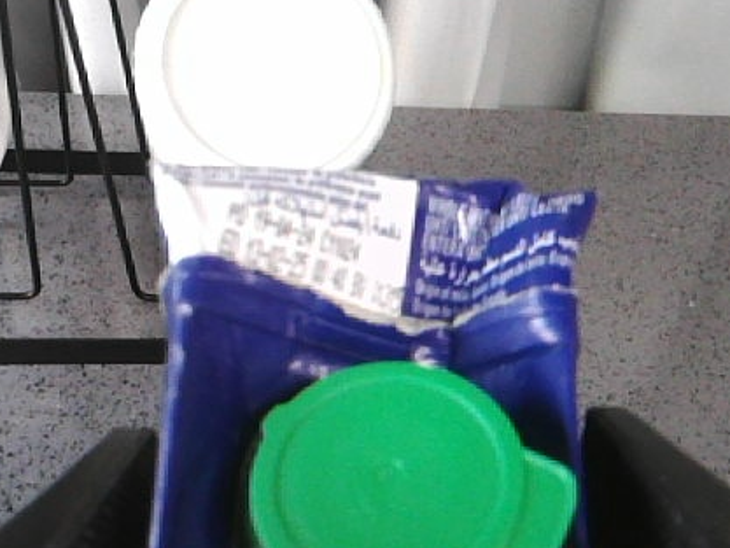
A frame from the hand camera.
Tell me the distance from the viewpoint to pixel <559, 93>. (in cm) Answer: 50.5 cm.
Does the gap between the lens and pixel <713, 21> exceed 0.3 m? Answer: Yes.
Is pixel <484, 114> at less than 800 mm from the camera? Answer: Yes.
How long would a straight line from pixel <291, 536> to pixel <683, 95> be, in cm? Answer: 50.0 cm.
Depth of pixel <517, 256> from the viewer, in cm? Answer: 11.0 cm.
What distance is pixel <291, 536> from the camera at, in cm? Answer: 8.5 cm.
